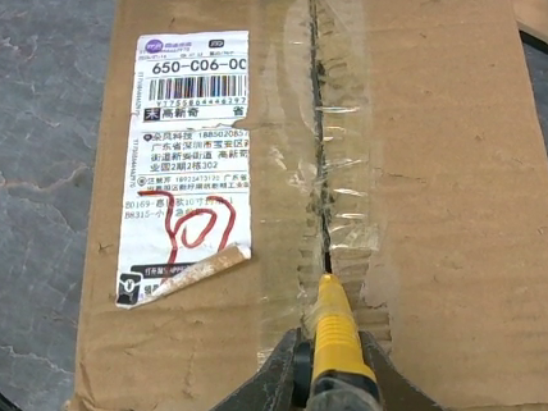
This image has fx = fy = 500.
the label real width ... 51 mm.
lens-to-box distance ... 208 mm.
